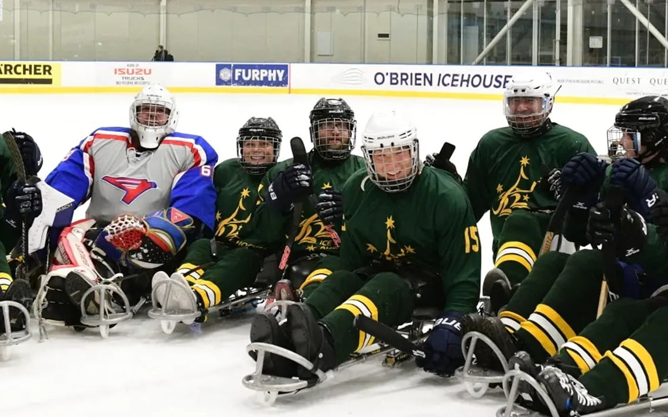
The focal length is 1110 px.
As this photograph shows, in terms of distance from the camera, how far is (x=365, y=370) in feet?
12.9

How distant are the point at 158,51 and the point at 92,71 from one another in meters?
2.85

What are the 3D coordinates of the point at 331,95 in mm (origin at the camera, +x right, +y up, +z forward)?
(-52, 2014, 19688)

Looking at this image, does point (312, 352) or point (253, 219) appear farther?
point (253, 219)

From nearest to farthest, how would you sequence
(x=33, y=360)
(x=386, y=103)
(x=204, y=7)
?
(x=33, y=360)
(x=386, y=103)
(x=204, y=7)

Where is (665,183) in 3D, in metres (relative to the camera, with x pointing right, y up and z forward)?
(1.16, 0.09, 3.86)

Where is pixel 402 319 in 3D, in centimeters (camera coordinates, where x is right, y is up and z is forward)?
(23, -38, 379)

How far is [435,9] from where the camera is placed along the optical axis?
23453mm

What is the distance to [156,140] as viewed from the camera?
5008mm

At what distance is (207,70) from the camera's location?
20.3 metres

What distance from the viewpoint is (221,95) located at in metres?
19.1

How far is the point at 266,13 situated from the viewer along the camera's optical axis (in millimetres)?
24888

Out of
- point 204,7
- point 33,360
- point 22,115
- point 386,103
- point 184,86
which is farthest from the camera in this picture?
point 204,7

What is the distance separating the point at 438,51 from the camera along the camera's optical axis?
23367 millimetres

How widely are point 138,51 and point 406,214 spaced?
21715 millimetres

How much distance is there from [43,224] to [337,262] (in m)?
1.36

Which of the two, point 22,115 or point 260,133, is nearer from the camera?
point 260,133

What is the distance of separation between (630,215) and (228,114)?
11.7m

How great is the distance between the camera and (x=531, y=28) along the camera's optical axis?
22.2m

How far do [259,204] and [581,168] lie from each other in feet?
5.14

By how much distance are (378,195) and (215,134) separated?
8.17 m

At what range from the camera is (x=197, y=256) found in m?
4.65

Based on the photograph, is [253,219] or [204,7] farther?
[204,7]
